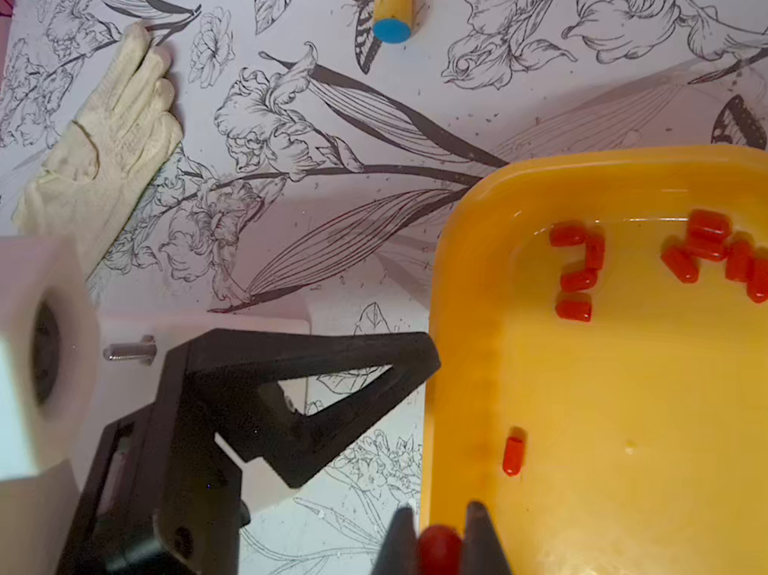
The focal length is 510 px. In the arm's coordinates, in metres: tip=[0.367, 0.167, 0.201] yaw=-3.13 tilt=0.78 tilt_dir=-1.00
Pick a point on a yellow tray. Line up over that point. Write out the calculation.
Yellow tray: at (689, 513)
Where the gripper would land: (611, 415)
Offset right in the picture ≈ 0.033 m
Offset up in the picture ≈ -0.039 m
Picture right, in the arm's axes = (cos(yaw), sin(yaw)) = (cos(-3.13), sin(-3.13)) = (-1.000, -0.012)
Picture up, in the arm's axes = (-sin(yaw), cos(yaw)) = (0.012, -1.000)
Move = offset right × picture right + offset up × picture up = 0.033 × (-1.000, -0.012) + (-0.039) × (0.012, -1.000) = (-0.033, 0.039) m
Target = tip + move = (0.367, 0.167) + (-0.033, 0.039) = (0.334, 0.206) m
Distance to move = √((-0.033)² + 0.039²) = 0.051 m
Already lined up (within 0.02 m)? 0.051 ≥ 0.02, so no
